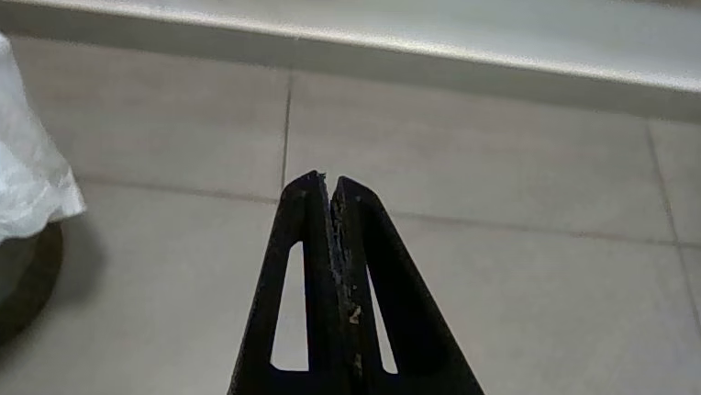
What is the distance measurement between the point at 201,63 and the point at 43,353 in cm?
49.1

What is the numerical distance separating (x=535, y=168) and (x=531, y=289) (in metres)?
0.202

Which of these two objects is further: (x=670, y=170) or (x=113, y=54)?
(x=670, y=170)

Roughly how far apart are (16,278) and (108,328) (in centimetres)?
15.9

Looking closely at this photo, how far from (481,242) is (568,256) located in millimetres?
132

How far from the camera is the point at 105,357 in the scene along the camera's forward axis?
0.692 metres

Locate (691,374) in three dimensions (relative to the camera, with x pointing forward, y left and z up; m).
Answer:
(0.867, -0.465, -0.244)

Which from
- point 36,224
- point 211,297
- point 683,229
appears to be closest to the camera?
point 36,224

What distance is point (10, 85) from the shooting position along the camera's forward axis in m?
0.426

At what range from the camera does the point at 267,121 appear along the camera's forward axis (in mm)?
903

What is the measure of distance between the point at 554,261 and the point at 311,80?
0.457 metres

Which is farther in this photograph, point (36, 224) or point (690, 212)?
point (690, 212)

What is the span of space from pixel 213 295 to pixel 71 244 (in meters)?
0.201

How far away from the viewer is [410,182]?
903 millimetres

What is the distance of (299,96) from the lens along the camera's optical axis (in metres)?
0.937

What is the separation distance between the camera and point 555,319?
2.795 feet

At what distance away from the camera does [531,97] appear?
1009mm

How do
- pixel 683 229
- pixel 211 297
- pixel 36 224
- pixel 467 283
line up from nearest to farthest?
1. pixel 36 224
2. pixel 211 297
3. pixel 467 283
4. pixel 683 229

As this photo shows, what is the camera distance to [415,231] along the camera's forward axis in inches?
34.06

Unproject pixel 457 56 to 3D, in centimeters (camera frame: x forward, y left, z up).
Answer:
(93.1, -15.9, 21.5)

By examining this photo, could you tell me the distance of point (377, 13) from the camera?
0.870 metres

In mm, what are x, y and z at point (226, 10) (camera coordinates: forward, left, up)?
(856, 184, 274)

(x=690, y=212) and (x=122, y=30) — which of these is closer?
(x=122, y=30)
